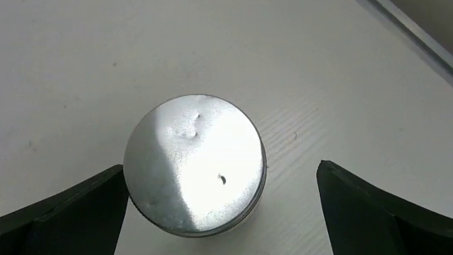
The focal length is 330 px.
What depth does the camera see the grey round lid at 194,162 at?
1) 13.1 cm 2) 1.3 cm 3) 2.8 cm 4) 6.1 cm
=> 1
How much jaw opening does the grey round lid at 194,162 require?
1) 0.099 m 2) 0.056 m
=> 2
